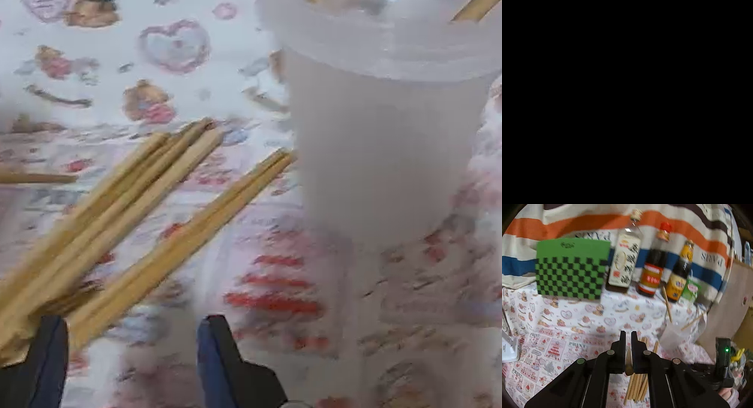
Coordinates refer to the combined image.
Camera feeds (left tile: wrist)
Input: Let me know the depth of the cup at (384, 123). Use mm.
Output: roughly 142mm
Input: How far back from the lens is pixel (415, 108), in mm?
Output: roughly 133mm
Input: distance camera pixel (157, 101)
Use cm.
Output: roughly 25.2cm
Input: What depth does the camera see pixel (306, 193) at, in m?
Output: roughly 0.203m
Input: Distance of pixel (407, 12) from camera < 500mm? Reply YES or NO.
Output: YES
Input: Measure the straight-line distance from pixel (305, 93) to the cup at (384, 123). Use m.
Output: roughly 0.030m
